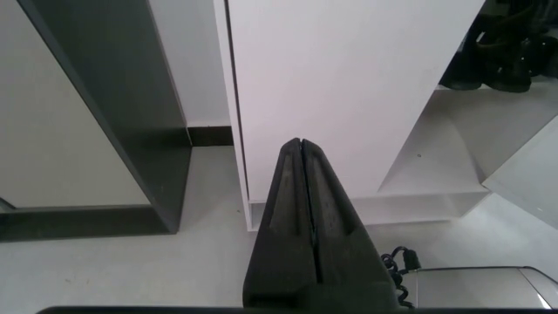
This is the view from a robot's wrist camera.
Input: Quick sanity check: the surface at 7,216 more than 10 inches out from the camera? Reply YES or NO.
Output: YES
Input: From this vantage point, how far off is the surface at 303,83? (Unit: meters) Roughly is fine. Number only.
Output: 0.34
